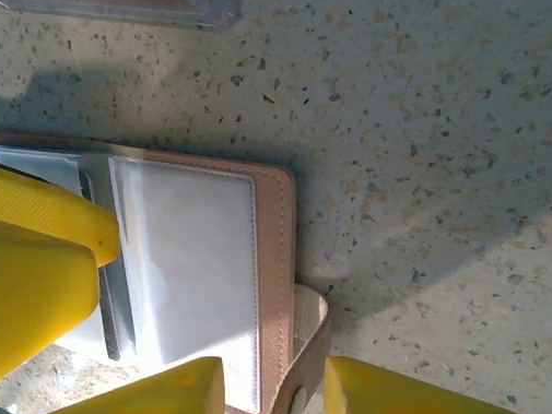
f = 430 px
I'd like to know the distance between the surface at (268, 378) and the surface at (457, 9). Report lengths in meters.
0.126 meters
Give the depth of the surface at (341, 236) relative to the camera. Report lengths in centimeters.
13.4 centimeters
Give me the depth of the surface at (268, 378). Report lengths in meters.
0.150 meters
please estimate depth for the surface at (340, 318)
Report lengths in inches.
5.7 inches
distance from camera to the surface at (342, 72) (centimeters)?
11.9 centimeters
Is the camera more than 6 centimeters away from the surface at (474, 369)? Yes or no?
yes
